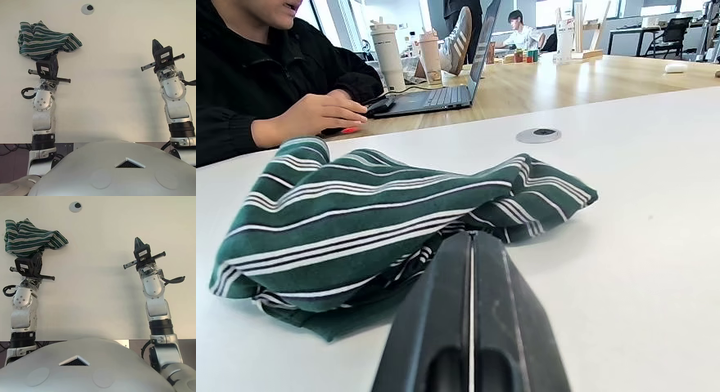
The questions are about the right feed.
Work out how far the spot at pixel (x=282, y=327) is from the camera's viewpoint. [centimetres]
14.5 centimetres
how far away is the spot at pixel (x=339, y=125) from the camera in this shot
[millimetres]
494 millimetres
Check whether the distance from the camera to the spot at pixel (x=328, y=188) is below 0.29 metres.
yes
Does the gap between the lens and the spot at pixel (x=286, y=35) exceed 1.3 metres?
no
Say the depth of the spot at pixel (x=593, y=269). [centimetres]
15.3 centimetres
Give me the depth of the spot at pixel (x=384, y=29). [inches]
29.4 inches
